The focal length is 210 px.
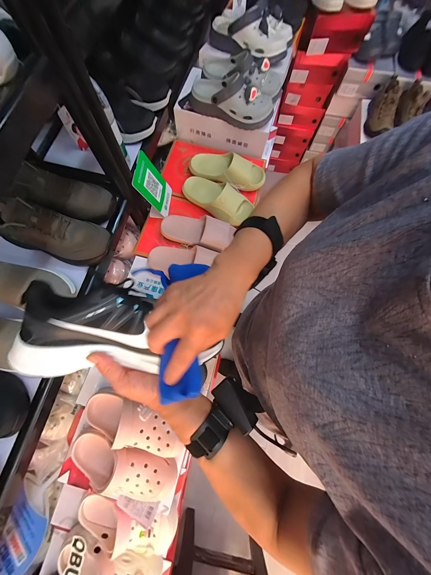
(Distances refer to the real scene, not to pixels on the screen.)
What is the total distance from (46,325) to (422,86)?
1464mm

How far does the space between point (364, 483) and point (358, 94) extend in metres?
1.462

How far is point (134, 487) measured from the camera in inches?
17.97

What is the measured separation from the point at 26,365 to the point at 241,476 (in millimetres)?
288

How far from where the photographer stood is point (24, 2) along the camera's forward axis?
249 mm

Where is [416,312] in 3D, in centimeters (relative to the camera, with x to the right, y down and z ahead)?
(13.2, 1.6, 14.1)

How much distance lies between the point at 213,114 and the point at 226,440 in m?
0.834

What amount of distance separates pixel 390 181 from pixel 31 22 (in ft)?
1.478

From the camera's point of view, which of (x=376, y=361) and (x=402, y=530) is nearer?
(x=402, y=530)

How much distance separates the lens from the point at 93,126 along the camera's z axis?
0.391 meters

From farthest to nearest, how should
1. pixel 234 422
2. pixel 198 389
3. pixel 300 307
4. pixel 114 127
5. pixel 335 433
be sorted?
pixel 114 127 → pixel 234 422 → pixel 198 389 → pixel 300 307 → pixel 335 433

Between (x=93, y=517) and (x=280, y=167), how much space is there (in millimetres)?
1910

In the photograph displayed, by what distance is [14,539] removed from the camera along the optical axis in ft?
1.757

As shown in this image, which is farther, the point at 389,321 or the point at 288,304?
the point at 288,304

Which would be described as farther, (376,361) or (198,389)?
(198,389)

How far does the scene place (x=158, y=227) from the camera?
709 mm

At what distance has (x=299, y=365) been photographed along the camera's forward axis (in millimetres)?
192

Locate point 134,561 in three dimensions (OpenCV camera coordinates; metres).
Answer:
(-0.190, 0.644, 0.503)

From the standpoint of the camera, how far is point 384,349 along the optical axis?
15.8cm

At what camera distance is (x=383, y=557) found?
0.123 metres

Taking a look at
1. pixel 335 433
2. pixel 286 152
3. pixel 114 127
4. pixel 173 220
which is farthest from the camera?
pixel 286 152

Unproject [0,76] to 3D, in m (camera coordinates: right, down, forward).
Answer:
(-0.258, -0.253, 0.257)

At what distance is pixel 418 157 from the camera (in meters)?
0.175
